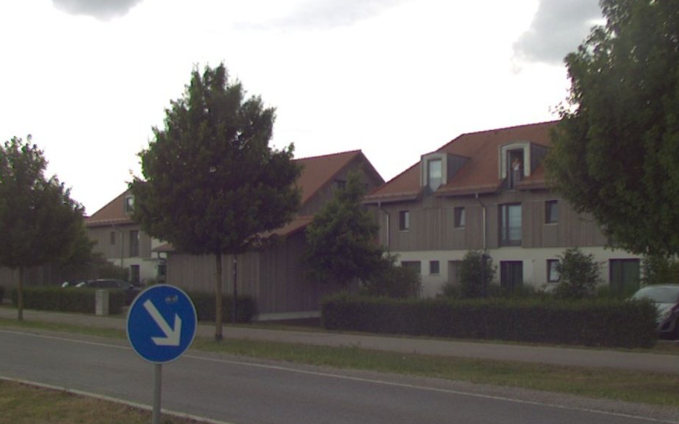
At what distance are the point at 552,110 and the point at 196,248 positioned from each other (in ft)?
33.0

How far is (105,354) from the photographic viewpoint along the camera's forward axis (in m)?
13.8

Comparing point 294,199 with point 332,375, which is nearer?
point 332,375

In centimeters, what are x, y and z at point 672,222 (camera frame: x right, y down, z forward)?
(474, 16, 1065)

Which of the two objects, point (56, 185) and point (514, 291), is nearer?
point (56, 185)

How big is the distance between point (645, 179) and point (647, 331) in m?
7.47

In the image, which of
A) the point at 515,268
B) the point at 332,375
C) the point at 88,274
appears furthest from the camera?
the point at 88,274

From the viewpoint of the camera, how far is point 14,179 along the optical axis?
27.3m

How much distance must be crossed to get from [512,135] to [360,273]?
17.7 meters

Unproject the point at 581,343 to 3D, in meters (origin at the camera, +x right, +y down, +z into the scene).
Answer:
(6.19, 3.28, 18.91)

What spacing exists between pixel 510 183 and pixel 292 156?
21.9m

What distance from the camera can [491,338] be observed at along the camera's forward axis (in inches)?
810

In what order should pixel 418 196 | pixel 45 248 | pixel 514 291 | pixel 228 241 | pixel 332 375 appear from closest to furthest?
pixel 332 375 → pixel 228 241 → pixel 45 248 → pixel 514 291 → pixel 418 196

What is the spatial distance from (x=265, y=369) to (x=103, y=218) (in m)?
58.2

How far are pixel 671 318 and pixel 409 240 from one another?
22.8 metres

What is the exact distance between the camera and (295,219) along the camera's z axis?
2031 cm

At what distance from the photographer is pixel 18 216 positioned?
26.4 metres

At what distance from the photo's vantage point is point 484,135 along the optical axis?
4543 cm

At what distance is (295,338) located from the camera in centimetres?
2303

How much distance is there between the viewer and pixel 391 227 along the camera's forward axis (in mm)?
43166

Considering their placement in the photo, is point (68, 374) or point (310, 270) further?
point (310, 270)

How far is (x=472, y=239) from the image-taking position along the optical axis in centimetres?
3947

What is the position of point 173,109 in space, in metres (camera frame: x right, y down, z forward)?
(-4.38, -2.60, 19.66)
